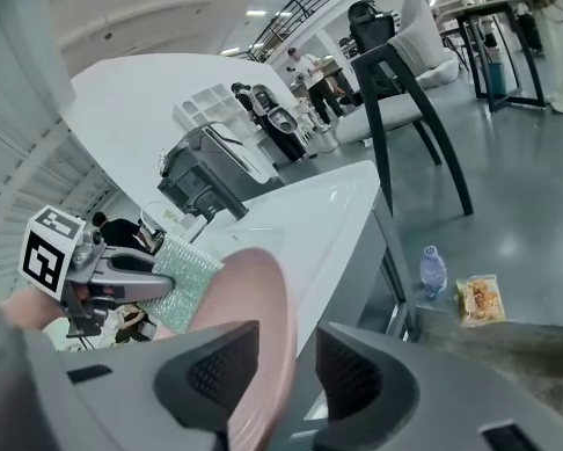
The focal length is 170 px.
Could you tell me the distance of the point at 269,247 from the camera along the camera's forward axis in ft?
0.884

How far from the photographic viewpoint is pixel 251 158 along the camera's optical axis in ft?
5.632

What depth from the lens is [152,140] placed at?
2.017m

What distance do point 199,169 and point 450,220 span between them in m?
0.855

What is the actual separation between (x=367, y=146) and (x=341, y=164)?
1.117 feet

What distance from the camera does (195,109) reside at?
2323mm

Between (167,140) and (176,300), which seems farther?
(167,140)

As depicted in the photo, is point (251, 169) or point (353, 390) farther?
point (251, 169)

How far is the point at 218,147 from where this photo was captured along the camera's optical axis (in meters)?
1.459

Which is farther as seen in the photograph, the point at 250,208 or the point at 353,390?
the point at 250,208

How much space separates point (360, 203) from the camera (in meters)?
0.199

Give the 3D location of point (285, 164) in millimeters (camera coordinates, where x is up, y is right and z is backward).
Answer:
(1075, 66, -2979)

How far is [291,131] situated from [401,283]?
8.307 feet

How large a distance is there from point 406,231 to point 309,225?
0.602 meters

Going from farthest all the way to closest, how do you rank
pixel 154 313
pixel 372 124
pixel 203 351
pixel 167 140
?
pixel 167 140
pixel 372 124
pixel 154 313
pixel 203 351

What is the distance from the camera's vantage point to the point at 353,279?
0.601 feet

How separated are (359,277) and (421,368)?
0.513ft

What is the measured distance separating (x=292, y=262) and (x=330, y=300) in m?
0.065

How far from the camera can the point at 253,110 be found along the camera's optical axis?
2239mm

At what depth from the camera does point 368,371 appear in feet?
0.181

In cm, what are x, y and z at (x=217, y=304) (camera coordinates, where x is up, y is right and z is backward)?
(-9.4, -7.9, -19.4)

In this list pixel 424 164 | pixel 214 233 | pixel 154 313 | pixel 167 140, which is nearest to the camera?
pixel 154 313

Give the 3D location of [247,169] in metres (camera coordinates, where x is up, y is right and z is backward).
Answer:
(0.530, -0.325, -1.621)
